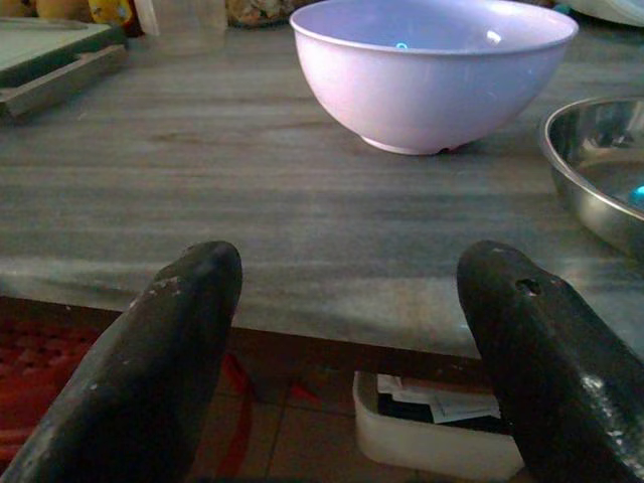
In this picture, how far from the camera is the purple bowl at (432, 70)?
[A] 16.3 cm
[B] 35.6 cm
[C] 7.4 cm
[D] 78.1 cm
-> [A] 16.3 cm
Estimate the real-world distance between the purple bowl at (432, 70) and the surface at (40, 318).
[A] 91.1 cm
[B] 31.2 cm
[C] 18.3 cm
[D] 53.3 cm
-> [C] 18.3 cm
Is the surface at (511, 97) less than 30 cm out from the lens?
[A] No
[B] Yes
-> [B] Yes
